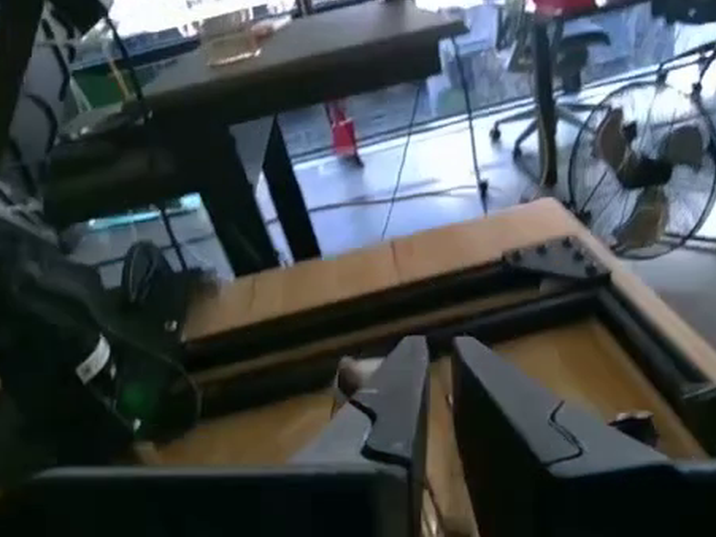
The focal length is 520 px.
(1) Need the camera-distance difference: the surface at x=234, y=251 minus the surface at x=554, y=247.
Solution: 419mm
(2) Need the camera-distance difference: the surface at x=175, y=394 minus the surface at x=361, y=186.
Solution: -2317mm
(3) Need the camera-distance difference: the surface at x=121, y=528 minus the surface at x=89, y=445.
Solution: -299mm
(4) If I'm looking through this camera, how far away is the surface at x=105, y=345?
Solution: 354mm
